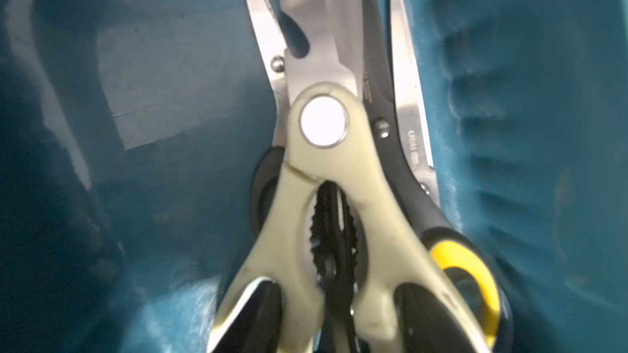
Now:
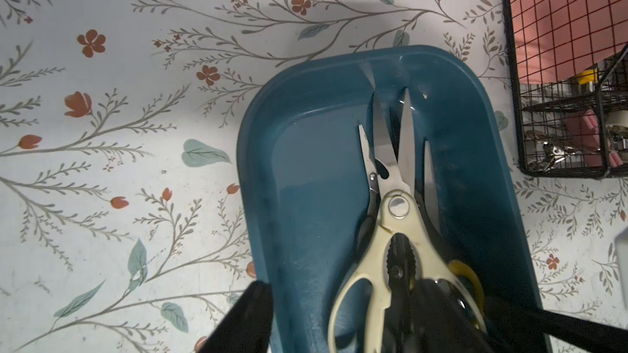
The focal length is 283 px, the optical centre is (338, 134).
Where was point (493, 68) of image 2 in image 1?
out of view
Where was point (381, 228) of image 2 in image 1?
[288, 172]
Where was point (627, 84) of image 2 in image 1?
out of view
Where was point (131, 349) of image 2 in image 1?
out of view
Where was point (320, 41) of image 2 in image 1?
out of view
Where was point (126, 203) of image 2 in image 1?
out of view
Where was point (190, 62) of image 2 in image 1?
out of view
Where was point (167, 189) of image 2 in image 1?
out of view
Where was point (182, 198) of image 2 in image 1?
out of view
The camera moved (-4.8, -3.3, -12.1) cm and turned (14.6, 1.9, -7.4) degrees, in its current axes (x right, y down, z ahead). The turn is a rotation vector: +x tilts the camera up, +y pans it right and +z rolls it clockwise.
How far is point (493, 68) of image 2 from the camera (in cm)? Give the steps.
Match in image 1: out of view, so can't triangulate
Depth by eye: about 27.0 cm
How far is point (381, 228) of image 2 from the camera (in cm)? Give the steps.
Match in image 1: (288, 172)
Lens distortion: small
Corrected for the turn = (288, 172) rotated by (-14.6, -1.9, 7.4) degrees = (265, 242)
Parallax in x = 265 - 381 = -116 px
Pixels from centre = 265 - 338 = -73 px
Depth = (focal length * move right - pixels from centre * move ahead) / parallax = (283 * (-4.8) - (-73) * (-12.1)) / (-116) = (-1358.4 - 883.3) / (-116) = -2241.7 / (-116) = 19.3 cm
